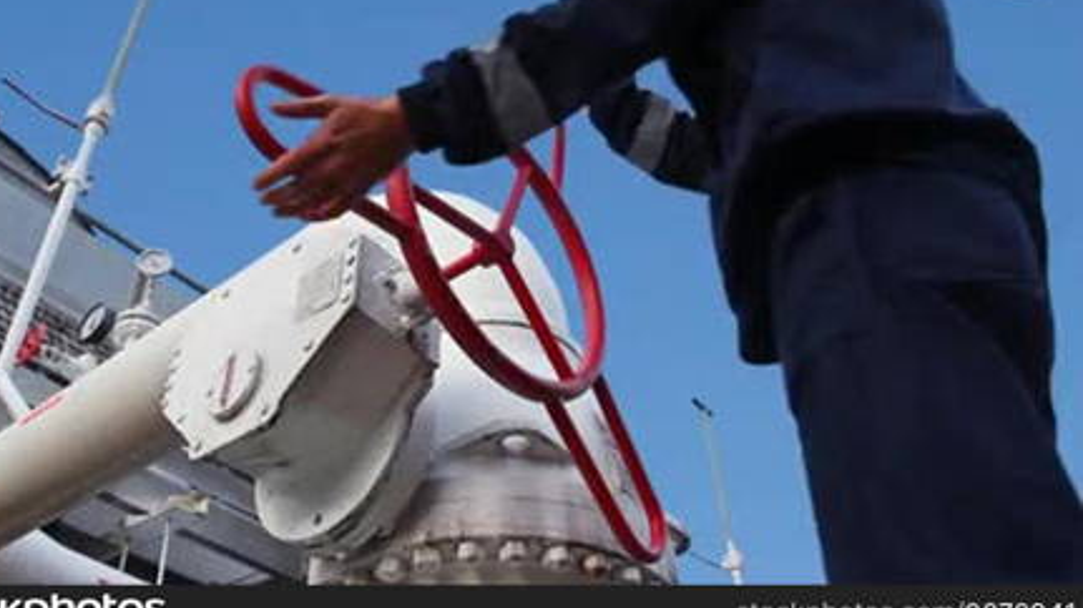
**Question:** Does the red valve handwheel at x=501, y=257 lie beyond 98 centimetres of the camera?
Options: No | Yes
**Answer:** Yes

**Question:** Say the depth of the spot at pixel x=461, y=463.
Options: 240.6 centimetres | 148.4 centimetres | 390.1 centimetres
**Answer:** 240.6 centimetres

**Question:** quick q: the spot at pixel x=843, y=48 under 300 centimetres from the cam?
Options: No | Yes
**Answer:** Yes

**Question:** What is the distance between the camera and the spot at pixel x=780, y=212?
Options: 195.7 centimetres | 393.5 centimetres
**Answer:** 195.7 centimetres

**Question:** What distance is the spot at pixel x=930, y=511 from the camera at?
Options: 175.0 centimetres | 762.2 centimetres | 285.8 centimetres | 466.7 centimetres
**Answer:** 175.0 centimetres

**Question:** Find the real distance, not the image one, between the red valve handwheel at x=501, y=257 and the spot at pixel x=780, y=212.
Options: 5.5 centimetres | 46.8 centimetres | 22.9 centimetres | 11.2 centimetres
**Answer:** 46.8 centimetres

